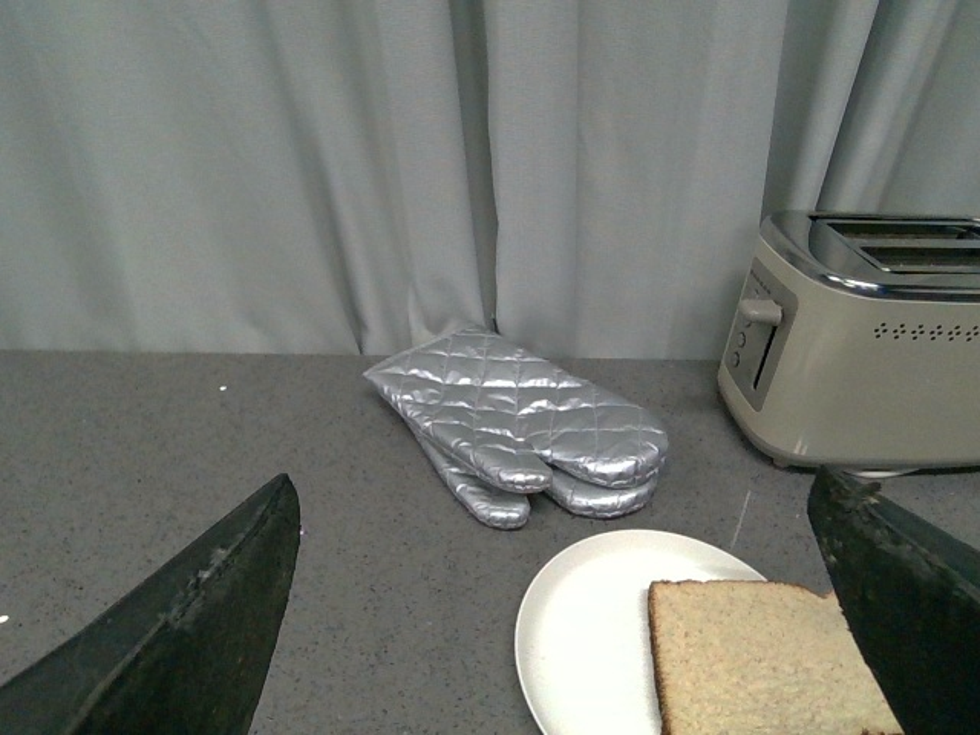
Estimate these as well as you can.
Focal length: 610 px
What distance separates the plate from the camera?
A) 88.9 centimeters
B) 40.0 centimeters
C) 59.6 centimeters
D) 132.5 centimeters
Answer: B) 40.0 centimeters
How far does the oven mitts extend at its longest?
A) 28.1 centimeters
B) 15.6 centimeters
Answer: A) 28.1 centimeters
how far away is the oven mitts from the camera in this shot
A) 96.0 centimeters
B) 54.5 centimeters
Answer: B) 54.5 centimeters
